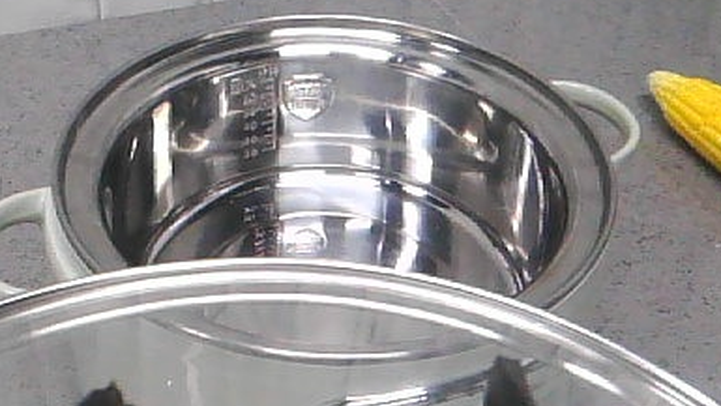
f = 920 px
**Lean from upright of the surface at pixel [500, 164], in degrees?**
Around 12°.

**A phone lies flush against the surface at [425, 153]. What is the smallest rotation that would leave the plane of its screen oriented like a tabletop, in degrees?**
Around 69°.

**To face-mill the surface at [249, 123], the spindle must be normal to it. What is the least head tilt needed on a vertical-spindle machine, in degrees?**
Around 73°.

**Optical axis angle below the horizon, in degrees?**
Around 39°.

